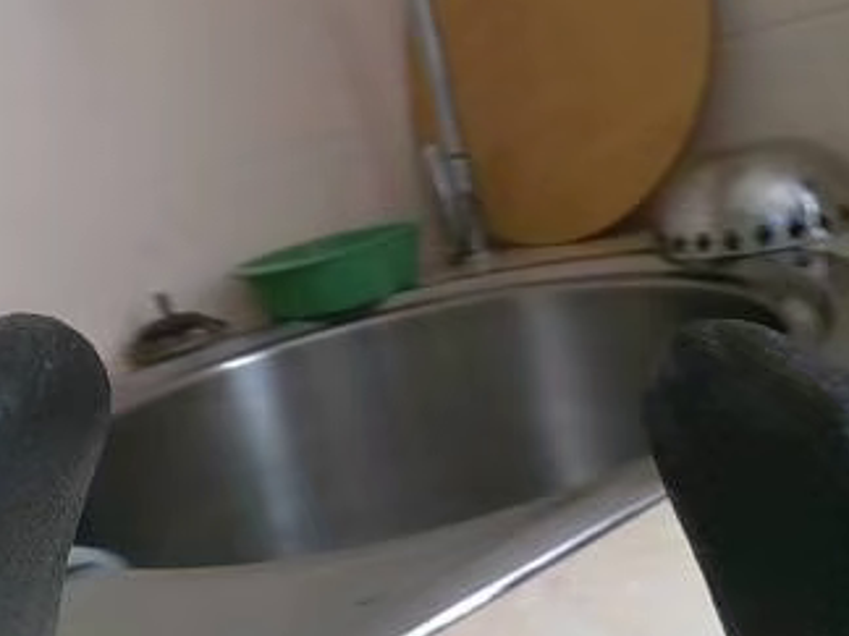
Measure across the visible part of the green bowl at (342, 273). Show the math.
Real span ≈ 11.5 cm
Edge pixels: (258, 295), (418, 255)
Apparent span = sqrt((418 - 258)^2 + (295 - 255)^2) = 165 px
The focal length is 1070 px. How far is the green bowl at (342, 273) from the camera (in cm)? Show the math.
Distance = focal length * real span / apparent span = 1070 * 11.5 / 165 = 74.6 cm
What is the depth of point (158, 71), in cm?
77.5
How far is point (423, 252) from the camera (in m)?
0.81
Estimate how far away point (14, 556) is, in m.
0.08
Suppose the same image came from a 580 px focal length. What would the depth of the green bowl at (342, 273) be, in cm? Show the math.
Distance = focal length * real span / apparent span = 580 * 11.5 / 165 = 40.4 cm
